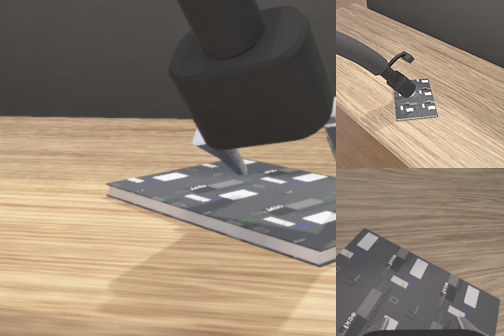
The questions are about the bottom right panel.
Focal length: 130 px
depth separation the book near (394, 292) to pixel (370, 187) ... 3.5 inches
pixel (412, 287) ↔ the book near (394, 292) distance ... 0.8 inches
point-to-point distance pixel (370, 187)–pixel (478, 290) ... 9.8 inches
